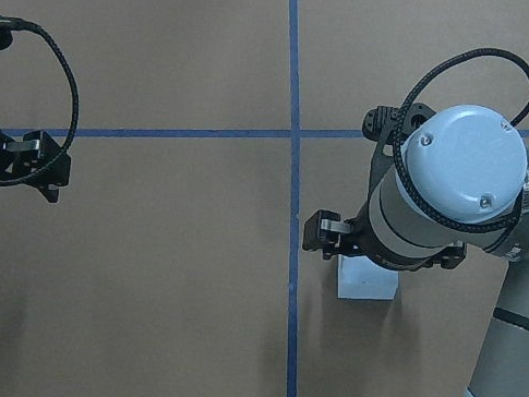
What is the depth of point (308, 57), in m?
0.94
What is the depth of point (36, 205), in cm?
86.1
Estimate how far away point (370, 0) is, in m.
0.97
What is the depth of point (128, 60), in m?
0.93
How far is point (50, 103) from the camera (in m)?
0.91
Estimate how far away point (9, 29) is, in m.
0.62
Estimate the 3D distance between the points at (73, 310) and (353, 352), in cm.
30.5
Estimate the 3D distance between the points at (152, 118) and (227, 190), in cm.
13.0
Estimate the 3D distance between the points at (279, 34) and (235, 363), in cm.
41.1
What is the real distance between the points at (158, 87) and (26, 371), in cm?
36.1
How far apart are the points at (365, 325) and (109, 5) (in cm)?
51.6
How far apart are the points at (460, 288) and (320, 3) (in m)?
0.41
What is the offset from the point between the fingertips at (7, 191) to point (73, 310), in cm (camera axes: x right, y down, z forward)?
4.0, 12.5, 8.0
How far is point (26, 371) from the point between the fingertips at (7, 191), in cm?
19.3
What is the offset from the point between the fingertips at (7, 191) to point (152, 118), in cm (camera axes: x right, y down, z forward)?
10.7, -9.4, 16.1
